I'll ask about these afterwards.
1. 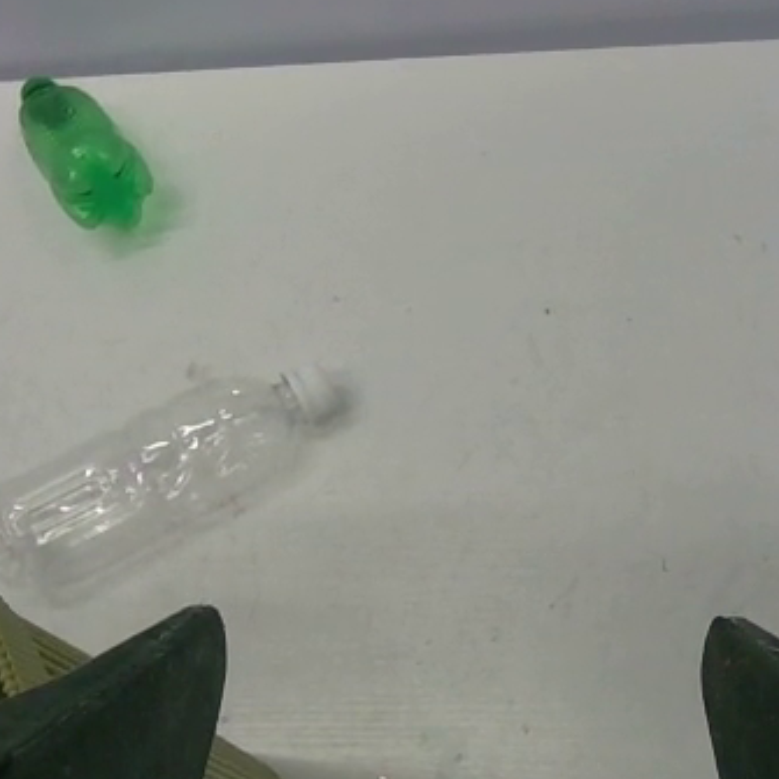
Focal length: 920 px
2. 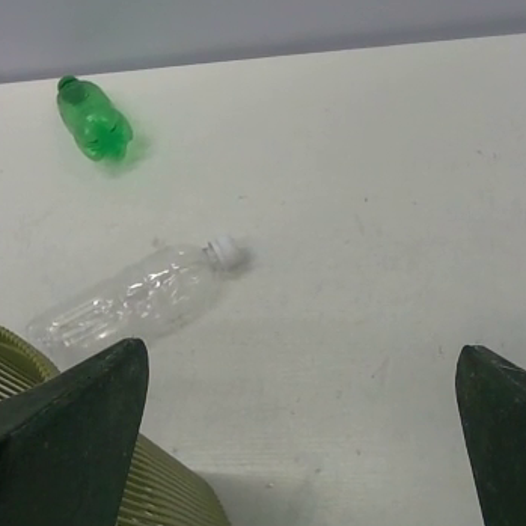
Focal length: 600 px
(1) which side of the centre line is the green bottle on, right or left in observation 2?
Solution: Left.
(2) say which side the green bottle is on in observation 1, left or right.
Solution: Left.
